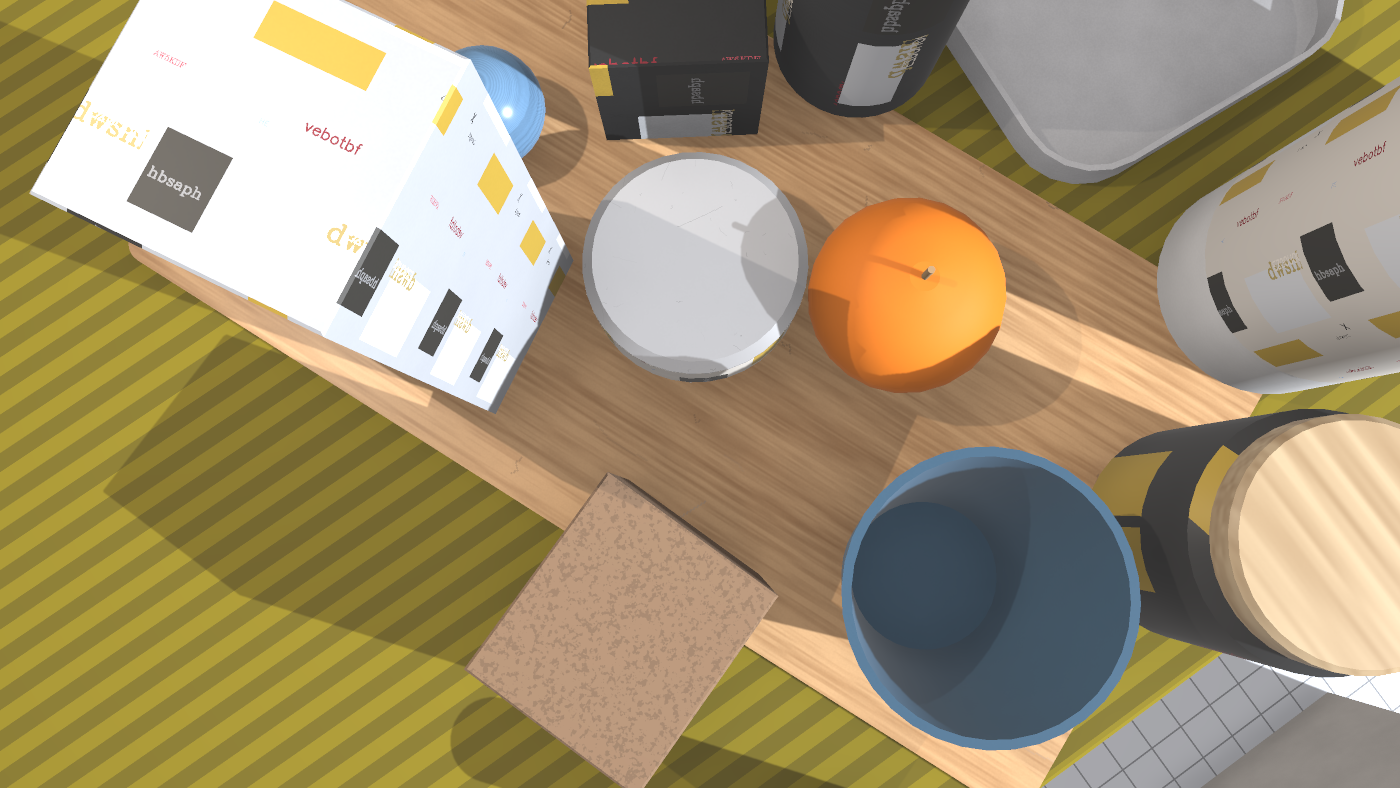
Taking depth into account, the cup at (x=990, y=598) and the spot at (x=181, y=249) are 307 millimetres apart.
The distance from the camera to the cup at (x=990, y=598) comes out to 399 millimetres.
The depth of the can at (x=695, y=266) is 381 millimetres.
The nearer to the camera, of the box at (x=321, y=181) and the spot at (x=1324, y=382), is the box at (x=321, y=181).
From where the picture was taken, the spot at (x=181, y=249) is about 223 millimetres away.
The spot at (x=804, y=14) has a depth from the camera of 359 millimetres.
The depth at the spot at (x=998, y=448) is 312 millimetres.
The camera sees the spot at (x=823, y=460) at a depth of 408 millimetres.
